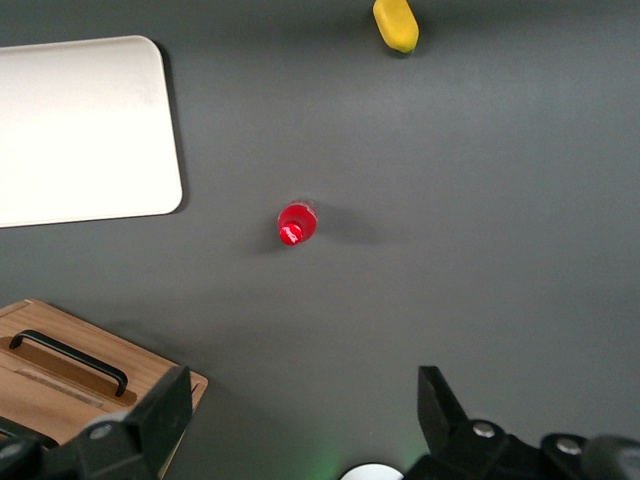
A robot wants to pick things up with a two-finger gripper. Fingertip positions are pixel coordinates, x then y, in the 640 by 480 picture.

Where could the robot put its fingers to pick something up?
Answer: [[276, 217], [315, 234]]

